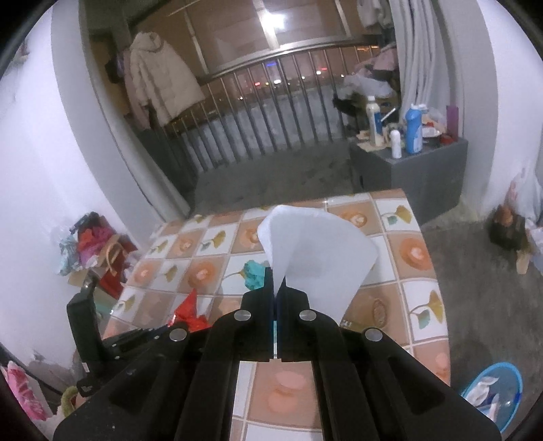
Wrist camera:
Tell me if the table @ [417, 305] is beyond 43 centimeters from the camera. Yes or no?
No

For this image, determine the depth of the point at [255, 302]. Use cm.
8.9 centimeters

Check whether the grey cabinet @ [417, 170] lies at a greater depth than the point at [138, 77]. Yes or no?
No

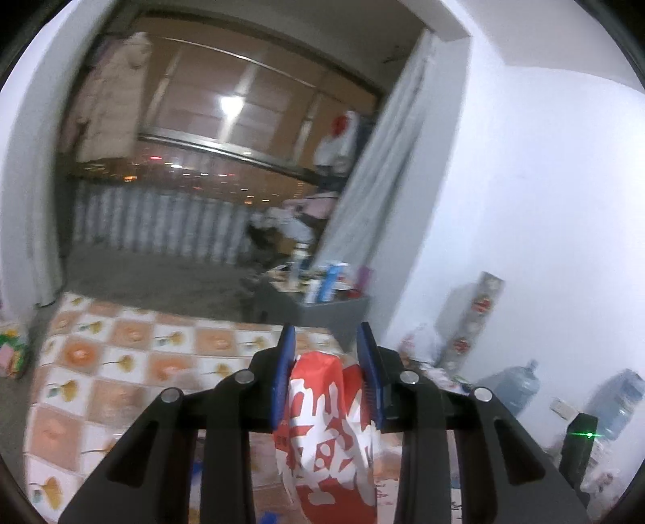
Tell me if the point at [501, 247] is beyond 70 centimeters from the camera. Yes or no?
Yes

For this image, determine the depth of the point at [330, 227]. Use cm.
147.7 centimeters

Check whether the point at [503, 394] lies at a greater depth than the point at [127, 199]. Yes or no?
No

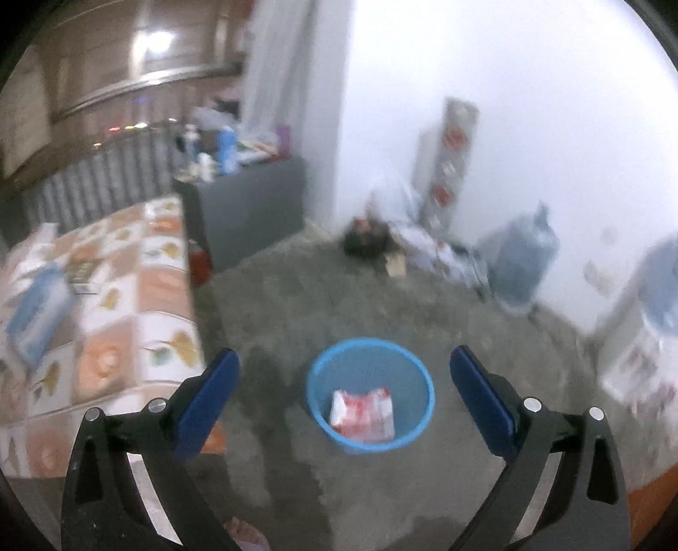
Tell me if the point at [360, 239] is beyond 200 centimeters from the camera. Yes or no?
No

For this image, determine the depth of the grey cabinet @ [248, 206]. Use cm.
99.2 centimeters

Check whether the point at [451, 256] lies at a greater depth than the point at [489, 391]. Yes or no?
Yes

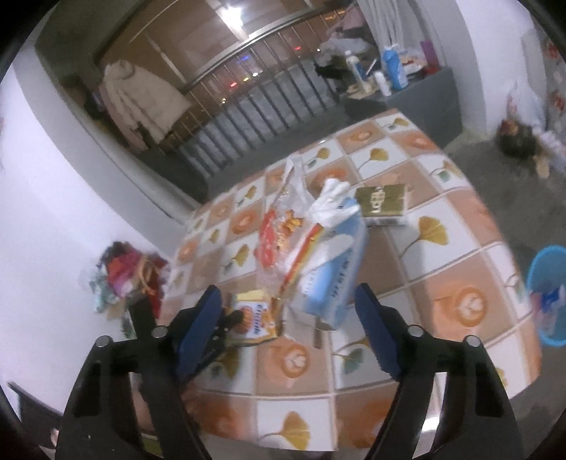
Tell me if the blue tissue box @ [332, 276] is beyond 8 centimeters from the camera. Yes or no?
Yes

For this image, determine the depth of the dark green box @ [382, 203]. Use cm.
24.8 centimeters

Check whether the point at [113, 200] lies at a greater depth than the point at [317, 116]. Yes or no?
No

